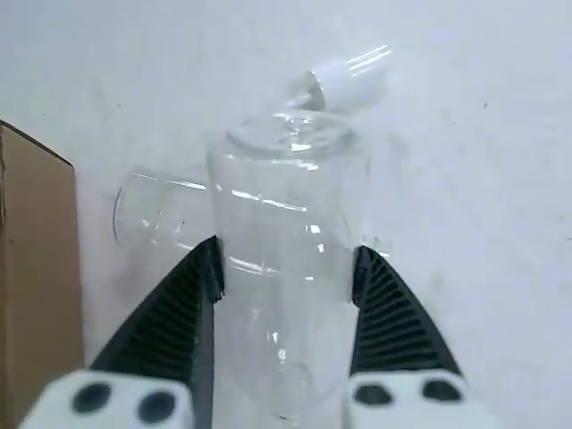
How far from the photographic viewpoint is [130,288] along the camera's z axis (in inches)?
7.86

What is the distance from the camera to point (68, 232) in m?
0.201

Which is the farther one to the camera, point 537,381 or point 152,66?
point 152,66

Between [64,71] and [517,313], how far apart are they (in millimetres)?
279

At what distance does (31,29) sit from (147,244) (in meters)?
0.169

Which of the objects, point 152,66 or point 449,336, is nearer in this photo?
point 449,336

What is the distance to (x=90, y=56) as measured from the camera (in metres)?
0.245

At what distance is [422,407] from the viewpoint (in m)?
0.071

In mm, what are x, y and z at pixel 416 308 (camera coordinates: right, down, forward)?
(32, 25, 106)

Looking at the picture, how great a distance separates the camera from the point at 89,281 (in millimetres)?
201

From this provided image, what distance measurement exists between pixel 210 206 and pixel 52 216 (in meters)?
0.073

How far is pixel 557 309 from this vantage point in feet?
0.600

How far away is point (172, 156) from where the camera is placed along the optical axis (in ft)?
0.722

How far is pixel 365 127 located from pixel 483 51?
81mm

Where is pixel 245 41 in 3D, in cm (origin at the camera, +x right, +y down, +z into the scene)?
(-2.9, -10.3, 24.0)

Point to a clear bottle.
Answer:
(287, 183)

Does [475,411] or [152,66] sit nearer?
[475,411]

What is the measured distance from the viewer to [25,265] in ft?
0.535
